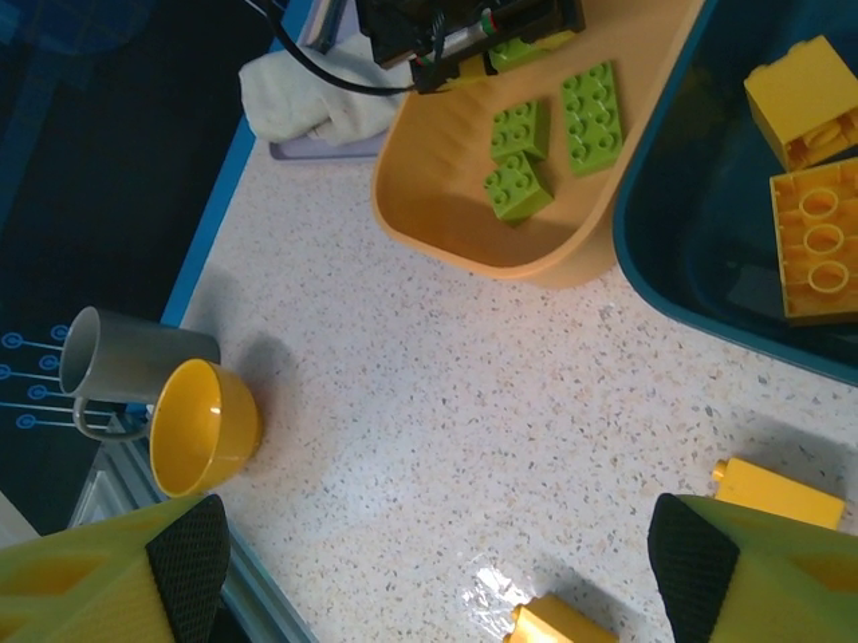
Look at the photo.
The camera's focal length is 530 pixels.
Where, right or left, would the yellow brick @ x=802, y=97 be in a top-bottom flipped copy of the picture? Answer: Right
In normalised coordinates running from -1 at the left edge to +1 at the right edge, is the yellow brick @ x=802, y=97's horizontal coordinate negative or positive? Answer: Positive
